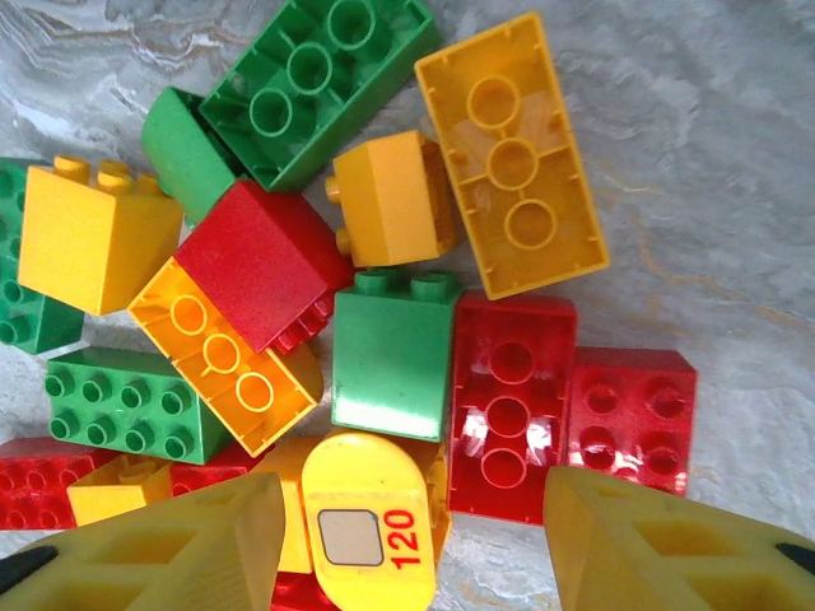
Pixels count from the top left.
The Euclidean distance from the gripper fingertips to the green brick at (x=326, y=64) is 11.2 cm.
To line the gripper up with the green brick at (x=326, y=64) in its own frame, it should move 2.3 cm left and 7.4 cm up.
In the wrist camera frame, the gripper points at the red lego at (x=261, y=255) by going up.
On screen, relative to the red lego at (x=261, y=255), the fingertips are lower.
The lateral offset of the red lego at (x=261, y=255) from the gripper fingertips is 4.1 cm left.
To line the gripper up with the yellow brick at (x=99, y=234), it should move 9.3 cm left and 2.9 cm up.
